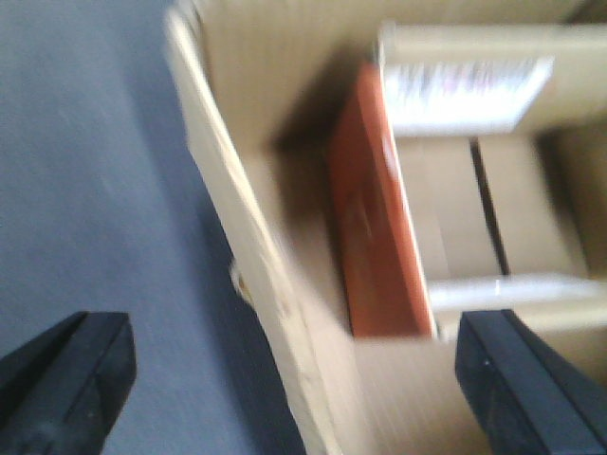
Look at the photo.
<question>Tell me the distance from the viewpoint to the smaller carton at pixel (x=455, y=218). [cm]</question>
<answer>About 34.7 cm.</answer>
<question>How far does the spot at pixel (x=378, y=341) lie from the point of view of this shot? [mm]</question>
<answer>About 319 mm.</answer>
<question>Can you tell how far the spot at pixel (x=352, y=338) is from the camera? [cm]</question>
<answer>About 32.3 cm.</answer>
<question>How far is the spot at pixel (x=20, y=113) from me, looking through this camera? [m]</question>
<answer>About 0.348 m.</answer>
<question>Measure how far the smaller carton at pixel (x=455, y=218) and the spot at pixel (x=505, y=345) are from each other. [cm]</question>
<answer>About 27.2 cm.</answer>
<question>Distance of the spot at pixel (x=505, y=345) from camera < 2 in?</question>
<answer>No.</answer>
